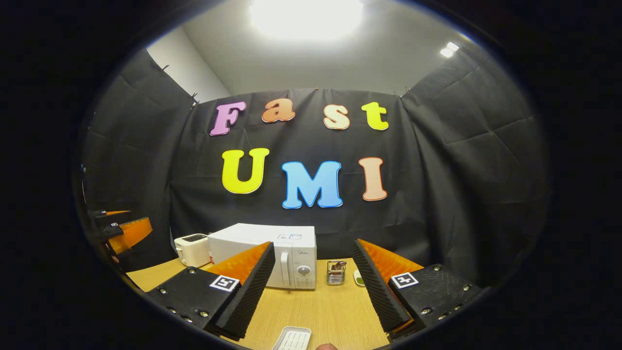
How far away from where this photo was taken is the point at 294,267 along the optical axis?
1.479 ft

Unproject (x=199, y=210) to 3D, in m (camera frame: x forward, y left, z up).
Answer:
(0.827, 0.743, -0.239)

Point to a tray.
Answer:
(293,339)

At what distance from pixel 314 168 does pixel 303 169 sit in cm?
6.7

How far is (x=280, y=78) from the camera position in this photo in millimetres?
1971

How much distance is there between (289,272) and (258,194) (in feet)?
1.82

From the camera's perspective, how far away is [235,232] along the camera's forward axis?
56.4cm

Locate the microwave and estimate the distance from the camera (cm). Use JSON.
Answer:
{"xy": [299, 258], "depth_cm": 45.4}

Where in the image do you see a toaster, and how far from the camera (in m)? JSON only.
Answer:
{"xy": [193, 249], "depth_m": 0.485}

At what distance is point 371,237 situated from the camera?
0.83 meters

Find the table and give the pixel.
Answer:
[330,306]

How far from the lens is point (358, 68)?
1.65 meters

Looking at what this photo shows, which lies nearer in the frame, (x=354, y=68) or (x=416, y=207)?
(x=416, y=207)

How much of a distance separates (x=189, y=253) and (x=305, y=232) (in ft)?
1.81

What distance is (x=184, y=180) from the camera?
0.85 m

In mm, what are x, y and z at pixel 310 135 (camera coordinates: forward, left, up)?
(969, 7, 314)

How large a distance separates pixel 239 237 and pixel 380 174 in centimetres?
86.2

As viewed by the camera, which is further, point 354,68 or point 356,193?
point 354,68

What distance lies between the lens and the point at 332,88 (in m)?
1.08

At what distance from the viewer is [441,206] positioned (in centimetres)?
64.1

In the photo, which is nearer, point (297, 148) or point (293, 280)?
point (293, 280)
